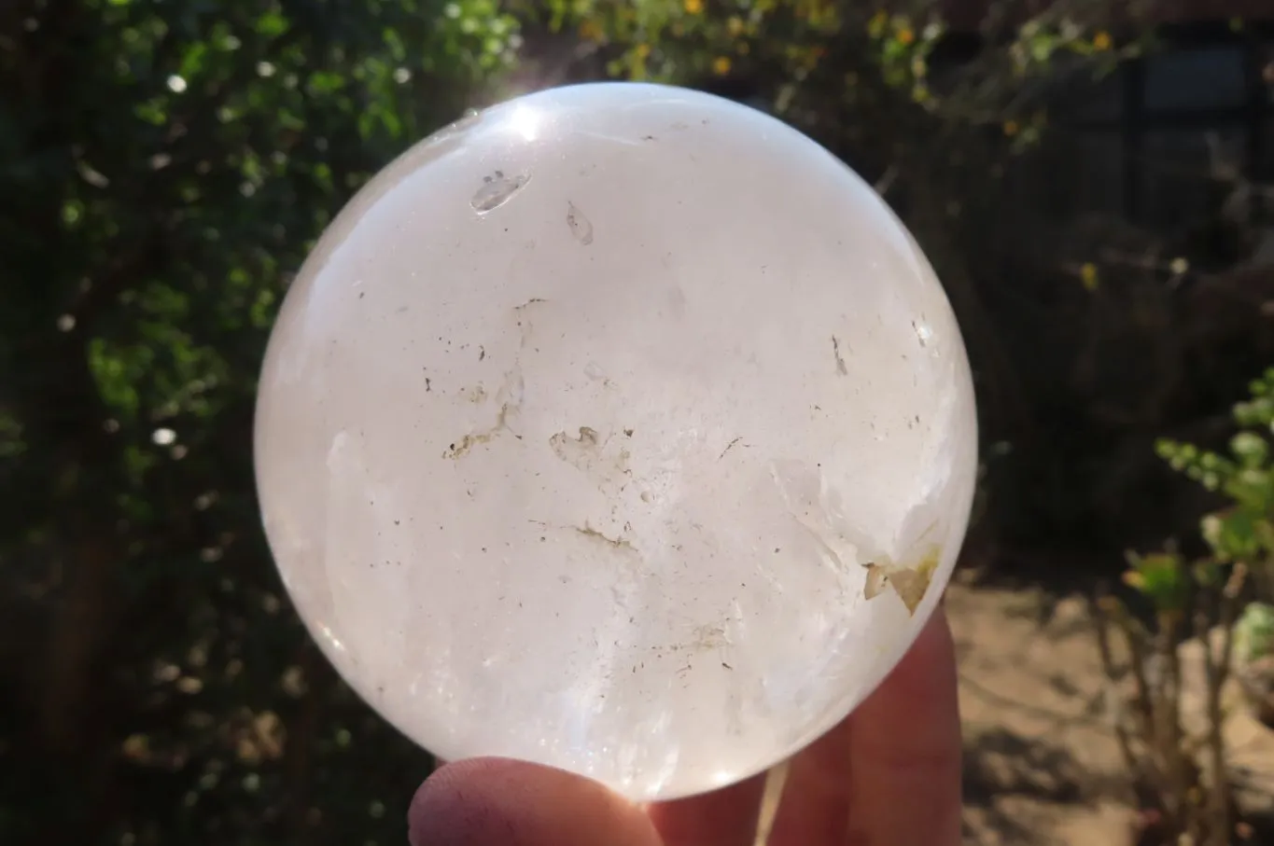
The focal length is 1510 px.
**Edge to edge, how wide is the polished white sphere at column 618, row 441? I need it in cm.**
8.0cm

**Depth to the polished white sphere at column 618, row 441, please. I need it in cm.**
16.1cm

